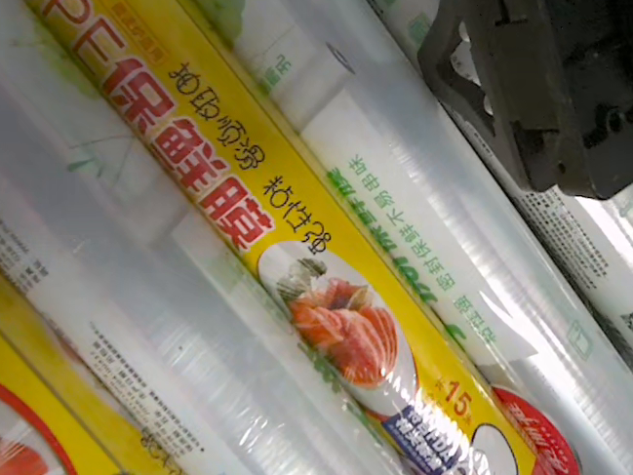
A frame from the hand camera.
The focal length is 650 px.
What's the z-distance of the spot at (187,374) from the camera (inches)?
7.8 inches
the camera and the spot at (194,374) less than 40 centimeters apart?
yes
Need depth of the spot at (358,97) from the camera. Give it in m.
0.216 meters
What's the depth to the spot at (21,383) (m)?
0.196 meters
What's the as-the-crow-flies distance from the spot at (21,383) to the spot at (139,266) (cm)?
3.8 centimeters
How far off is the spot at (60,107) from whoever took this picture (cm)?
19.8 centimeters
